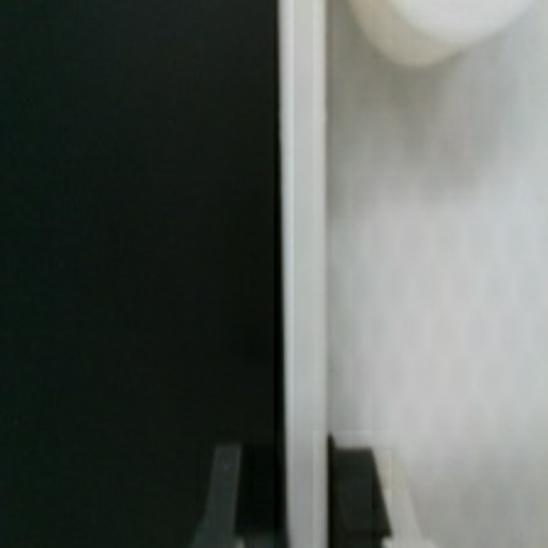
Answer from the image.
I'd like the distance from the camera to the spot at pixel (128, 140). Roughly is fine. About 92 mm
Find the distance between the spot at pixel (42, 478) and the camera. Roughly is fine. About 104 mm
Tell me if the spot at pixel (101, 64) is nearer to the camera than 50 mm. Nope
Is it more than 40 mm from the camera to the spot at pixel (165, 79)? Yep
